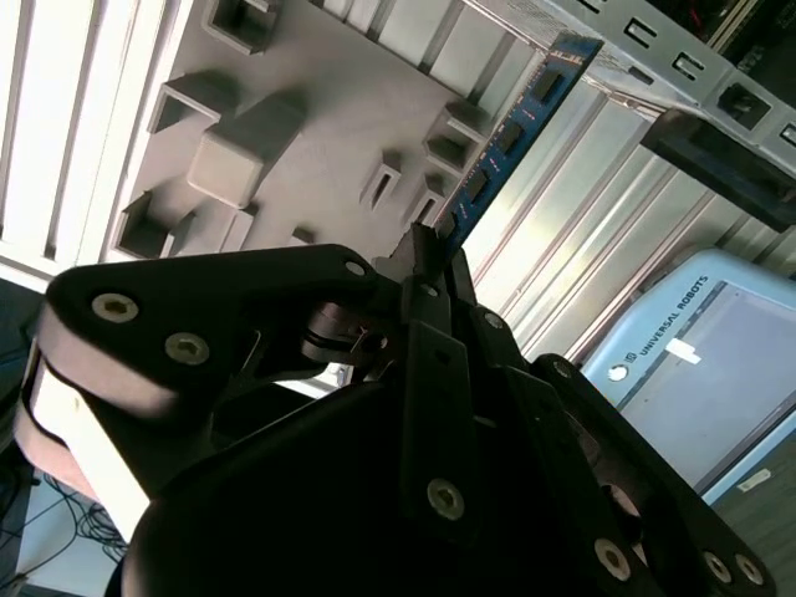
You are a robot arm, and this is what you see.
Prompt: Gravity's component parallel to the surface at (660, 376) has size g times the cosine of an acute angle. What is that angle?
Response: 82 deg

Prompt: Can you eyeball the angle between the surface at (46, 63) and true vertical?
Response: 90 deg

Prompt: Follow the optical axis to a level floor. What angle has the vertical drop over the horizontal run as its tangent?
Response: 58 deg

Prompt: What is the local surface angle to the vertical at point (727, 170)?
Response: 40 deg

